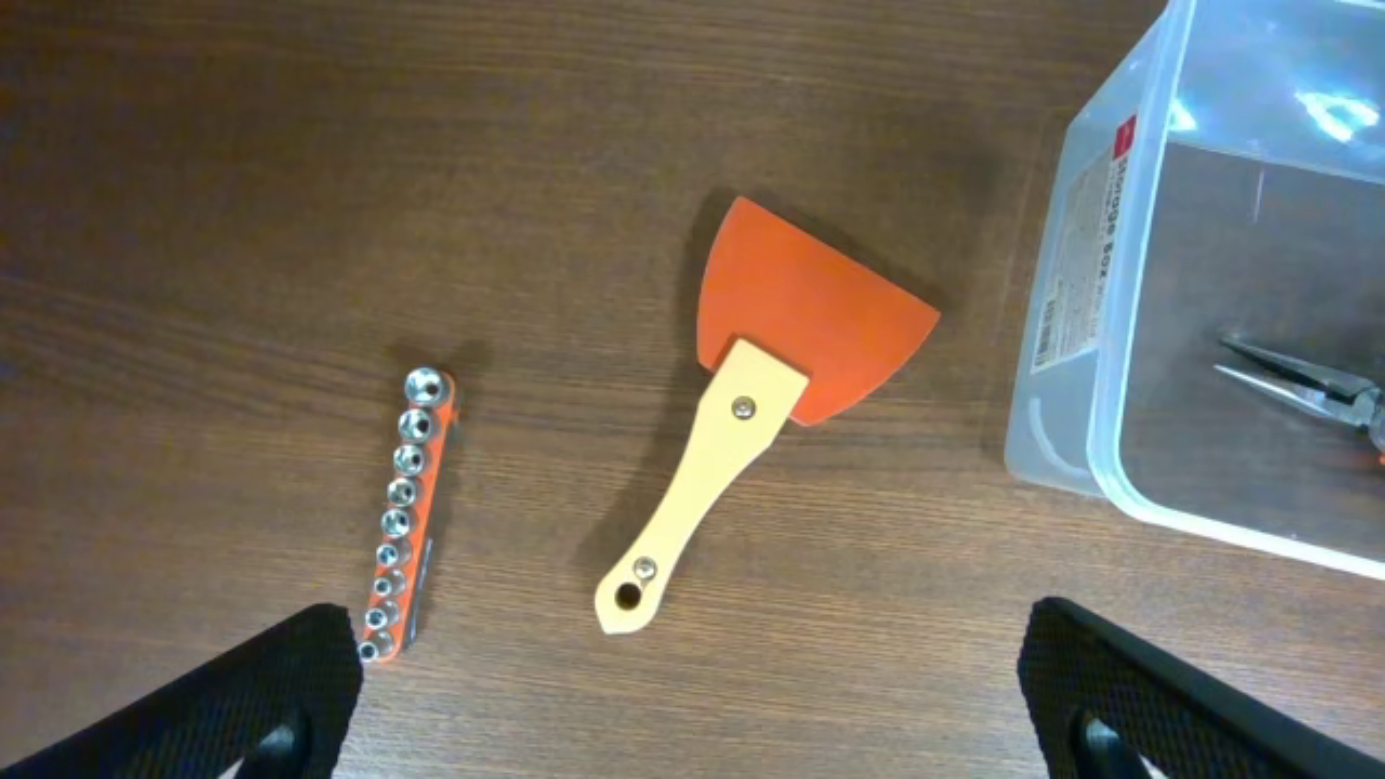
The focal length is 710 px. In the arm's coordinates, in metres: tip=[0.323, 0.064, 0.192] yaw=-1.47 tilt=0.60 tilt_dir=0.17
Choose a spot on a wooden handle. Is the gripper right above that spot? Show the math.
Wooden handle: at (752, 392)
Going straight down, the gripper lands at: (714, 538)
Error right in the picture: about 0.015 m
Error up in the picture: about 0.060 m
Picture right, in the arm's axes = (cos(yaw), sin(yaw)) = (cos(-1.47), sin(-1.47)) = (0.101, -0.995)
Picture up, in the arm's axes = (-sin(yaw), cos(yaw)) = (0.995, 0.101)
Move = error right * picture right + error up * picture up = 0.015 * (0.101, -0.995) + 0.060 * (0.995, 0.101) = (0.061, -0.009) m
Goal = tip + move = (0.323, 0.064) + (0.061, -0.009) = (0.384, 0.055) m
Distance to move = sqrt(0.061^2 + (-0.009)^2) = 0.062 m
Lined up (within 0.02 m)? 0.062 >= 0.02, so no
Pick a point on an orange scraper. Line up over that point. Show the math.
Orange scraper: at (810, 327)
Going straight down, the gripper lands at: (714, 538)
Error right in the picture: about 0.040 m
Error up in the picture: about 0.086 m
Picture right, in the arm's axes = (cos(yaw), sin(yaw)) = (cos(-1.47), sin(-1.47)) = (0.101, -0.995)
Picture up, in the arm's axes = (-sin(yaw), cos(yaw)) = (0.995, 0.101)
Move = error right * picture right + error up * picture up = 0.040 * (0.101, -0.995) + 0.086 * (0.995, 0.101) = (0.090, -0.031) m
Goal = tip + move = (0.323, 0.064) + (0.090, -0.031) = (0.413, 0.033) m
Distance to move = sqrt(0.090^2 + (-0.031)^2) = 0.095 m
Lined up before the move (within 0.02 m)? 0.095 >= 0.02, so no
